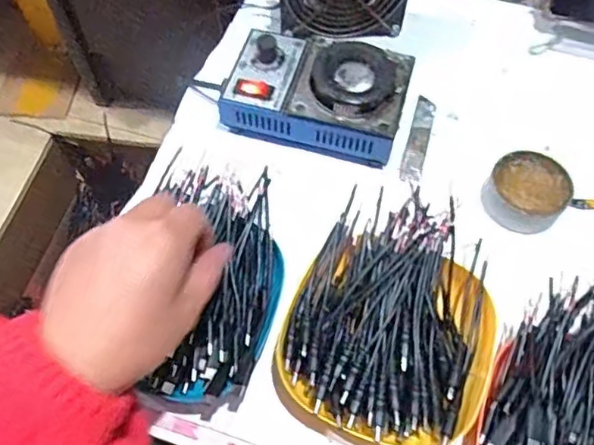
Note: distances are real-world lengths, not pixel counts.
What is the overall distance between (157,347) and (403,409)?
161mm

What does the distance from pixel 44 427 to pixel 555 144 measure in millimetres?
450

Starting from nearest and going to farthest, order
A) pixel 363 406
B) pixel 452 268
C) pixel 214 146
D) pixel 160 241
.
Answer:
pixel 160 241 < pixel 363 406 < pixel 452 268 < pixel 214 146

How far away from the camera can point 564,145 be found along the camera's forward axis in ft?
1.68

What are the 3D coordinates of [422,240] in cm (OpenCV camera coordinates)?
(8.9, 1.3, 41.4)

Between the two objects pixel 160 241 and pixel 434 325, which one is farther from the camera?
pixel 434 325

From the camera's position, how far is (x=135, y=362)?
0.974 ft

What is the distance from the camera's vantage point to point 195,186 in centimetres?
43.9

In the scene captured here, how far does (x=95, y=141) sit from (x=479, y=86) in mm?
542

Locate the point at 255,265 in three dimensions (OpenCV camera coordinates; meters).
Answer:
(-0.029, 0.031, 0.418)

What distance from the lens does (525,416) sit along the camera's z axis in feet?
1.17

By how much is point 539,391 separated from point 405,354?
3.31 inches

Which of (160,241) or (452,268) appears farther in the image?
(452,268)

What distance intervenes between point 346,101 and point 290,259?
0.477 ft

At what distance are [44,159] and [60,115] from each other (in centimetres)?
41.5

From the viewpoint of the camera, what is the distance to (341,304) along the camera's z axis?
40.5 centimetres

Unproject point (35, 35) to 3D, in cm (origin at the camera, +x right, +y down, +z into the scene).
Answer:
(-54.0, -38.5, 121.0)

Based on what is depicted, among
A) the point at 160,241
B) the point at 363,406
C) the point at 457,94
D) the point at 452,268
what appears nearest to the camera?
the point at 160,241

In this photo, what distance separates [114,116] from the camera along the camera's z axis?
1.21 meters

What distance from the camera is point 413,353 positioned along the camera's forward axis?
386 mm

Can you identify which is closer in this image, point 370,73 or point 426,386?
point 426,386

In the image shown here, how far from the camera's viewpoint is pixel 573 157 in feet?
1.66

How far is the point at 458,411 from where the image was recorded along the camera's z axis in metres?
0.38
